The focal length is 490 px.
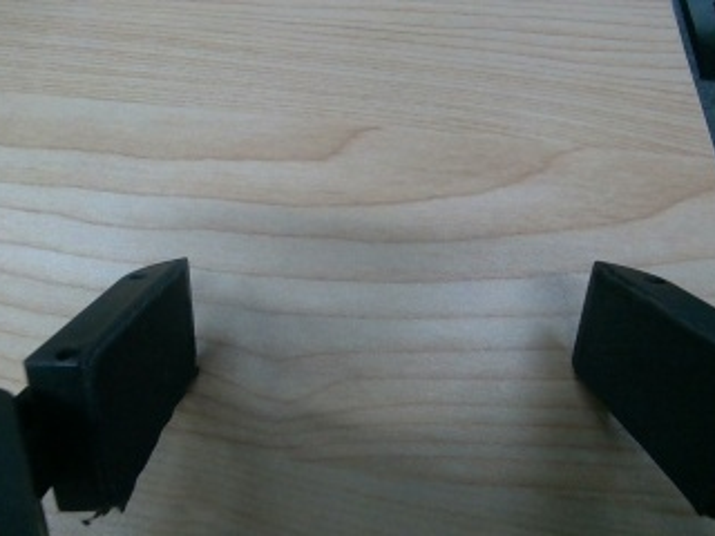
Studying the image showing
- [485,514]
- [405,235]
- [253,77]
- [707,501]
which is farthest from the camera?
[253,77]

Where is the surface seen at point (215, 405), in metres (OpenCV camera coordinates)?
(-0.029, 0.028, 0.097)

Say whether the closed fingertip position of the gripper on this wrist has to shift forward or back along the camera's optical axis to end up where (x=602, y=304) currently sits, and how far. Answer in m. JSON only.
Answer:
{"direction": "back", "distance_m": 0.029}

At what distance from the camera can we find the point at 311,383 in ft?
0.328

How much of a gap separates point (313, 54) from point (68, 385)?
120 millimetres

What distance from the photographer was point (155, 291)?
0.075 meters

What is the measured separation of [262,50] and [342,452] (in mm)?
118

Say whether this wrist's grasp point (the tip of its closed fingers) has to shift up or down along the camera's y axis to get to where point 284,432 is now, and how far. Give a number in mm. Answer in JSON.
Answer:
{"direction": "down", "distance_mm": 26}

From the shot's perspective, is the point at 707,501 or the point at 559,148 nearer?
the point at 707,501

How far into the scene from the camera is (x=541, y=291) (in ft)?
0.366

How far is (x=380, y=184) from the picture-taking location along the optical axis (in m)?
0.124

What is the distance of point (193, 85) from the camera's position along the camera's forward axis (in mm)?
139

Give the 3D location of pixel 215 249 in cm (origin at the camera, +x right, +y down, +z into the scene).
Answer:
(-3.4, -0.4, 11.4)

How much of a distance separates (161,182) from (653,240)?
0.122m

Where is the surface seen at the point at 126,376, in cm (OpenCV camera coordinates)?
(-3.2, 1.5, 6.5)

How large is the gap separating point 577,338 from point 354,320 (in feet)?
0.153

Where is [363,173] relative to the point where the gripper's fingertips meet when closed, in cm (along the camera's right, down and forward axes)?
(-0.3, -3.1, 1.3)

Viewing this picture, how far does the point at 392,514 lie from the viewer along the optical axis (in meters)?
0.090

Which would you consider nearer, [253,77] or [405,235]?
[405,235]

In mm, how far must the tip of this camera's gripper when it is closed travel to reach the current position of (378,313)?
6

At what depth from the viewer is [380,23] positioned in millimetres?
153

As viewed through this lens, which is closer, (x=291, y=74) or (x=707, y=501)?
(x=707, y=501)

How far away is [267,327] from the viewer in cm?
10.5

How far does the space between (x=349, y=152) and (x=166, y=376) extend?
0.076 metres

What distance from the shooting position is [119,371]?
64 mm

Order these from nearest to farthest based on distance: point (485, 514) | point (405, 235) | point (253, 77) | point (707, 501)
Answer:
point (707, 501)
point (485, 514)
point (405, 235)
point (253, 77)

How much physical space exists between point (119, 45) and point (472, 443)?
14.9 centimetres
